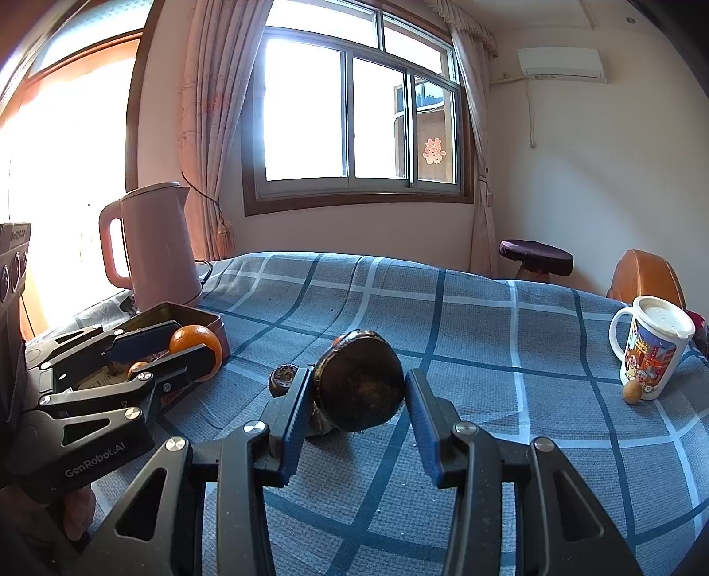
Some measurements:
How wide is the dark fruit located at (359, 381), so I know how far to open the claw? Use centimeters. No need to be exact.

Approximately 4 centimeters.

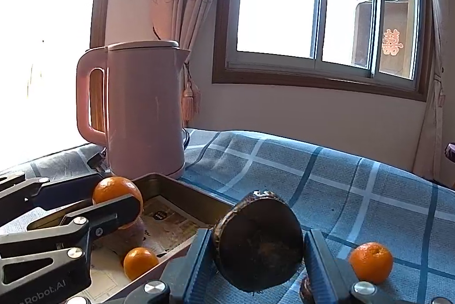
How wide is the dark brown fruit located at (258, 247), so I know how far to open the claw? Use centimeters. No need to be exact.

Approximately 4 centimeters.

